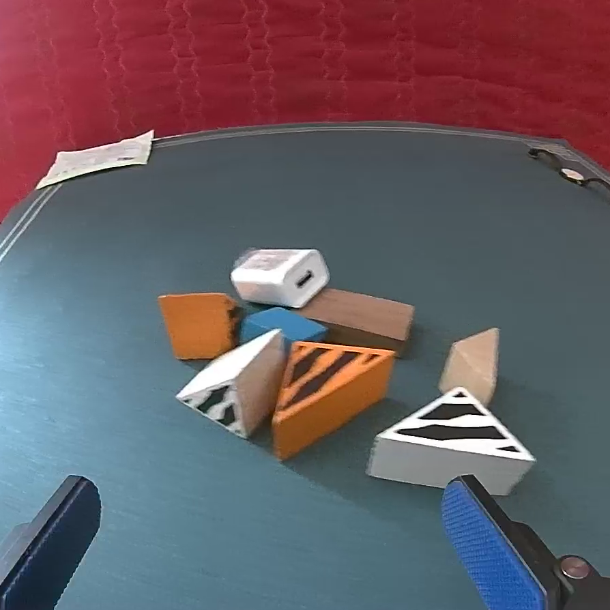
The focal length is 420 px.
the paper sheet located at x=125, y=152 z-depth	46.1 centimeters
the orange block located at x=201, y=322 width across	3.4 centimeters
